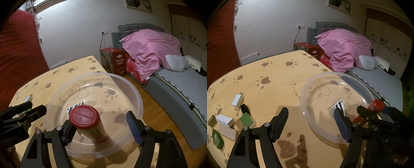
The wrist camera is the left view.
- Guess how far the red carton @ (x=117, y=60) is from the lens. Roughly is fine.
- 128 cm.
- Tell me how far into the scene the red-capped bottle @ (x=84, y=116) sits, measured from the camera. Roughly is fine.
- 7 cm.
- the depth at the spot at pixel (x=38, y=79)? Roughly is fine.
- 41 cm.
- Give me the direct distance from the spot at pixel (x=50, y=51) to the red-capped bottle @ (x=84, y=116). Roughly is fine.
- 182 cm.
